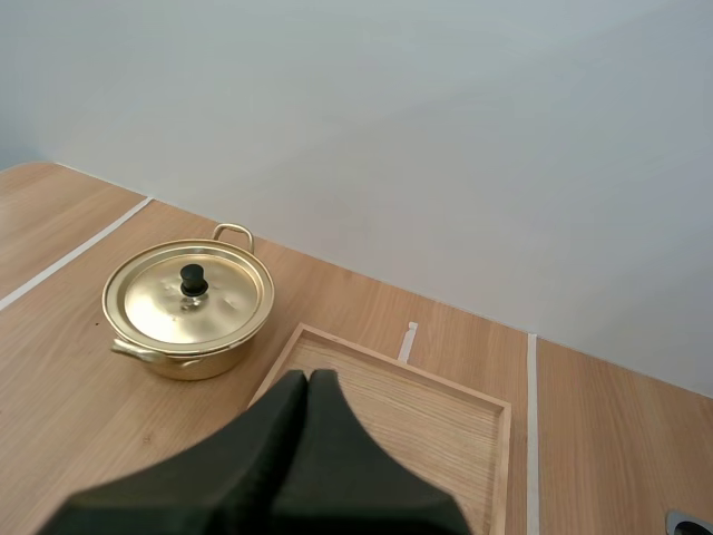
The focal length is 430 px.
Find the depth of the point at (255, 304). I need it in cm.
Approx. 45.9 cm.

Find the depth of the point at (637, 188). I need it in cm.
Approx. 44.4 cm.

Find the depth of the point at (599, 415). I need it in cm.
Approx. 51.8 cm.

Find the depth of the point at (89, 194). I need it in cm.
Approx. 65.1 cm.

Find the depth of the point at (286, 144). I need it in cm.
Approx. 54.1 cm.

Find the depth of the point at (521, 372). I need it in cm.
Approx. 54.6 cm.

